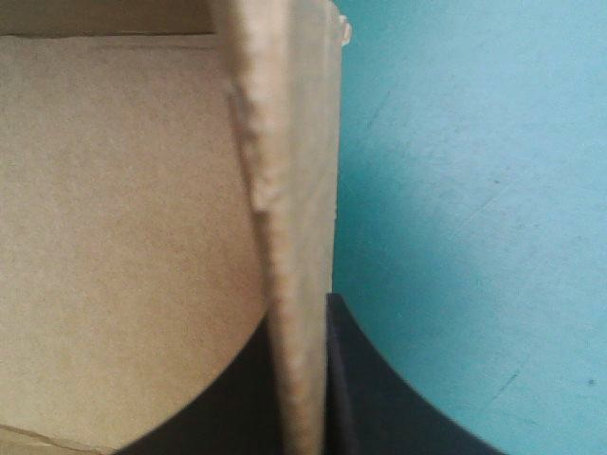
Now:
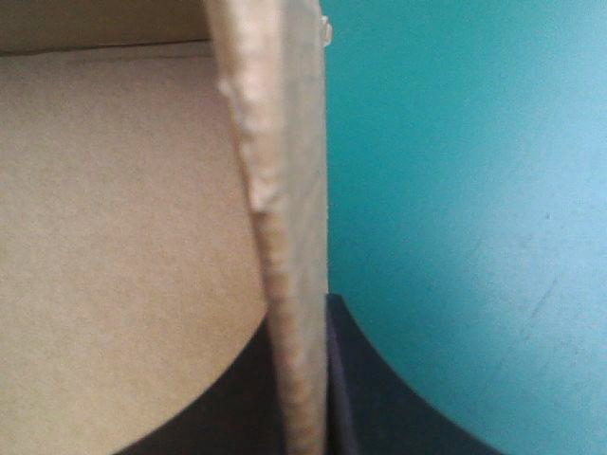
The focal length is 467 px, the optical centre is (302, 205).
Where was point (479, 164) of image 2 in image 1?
out of view
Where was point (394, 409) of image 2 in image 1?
on the gripper
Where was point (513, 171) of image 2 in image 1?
out of view
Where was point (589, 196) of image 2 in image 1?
out of view
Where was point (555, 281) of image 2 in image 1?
[391, 87]
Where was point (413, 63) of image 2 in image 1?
out of view
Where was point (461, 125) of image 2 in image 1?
out of view
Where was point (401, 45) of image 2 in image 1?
out of view
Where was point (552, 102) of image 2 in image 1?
out of view
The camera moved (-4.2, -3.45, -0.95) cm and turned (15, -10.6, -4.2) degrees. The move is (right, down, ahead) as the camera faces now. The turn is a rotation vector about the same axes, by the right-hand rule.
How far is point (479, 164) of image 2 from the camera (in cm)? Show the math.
Same point in image 1: out of view, so can't triangulate
Estimated depth ≈ 30.0 cm
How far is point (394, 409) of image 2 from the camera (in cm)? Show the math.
Same point in image 1: it moves with the camera, so can't triangulate
Estimated depth ≈ 7.1 cm
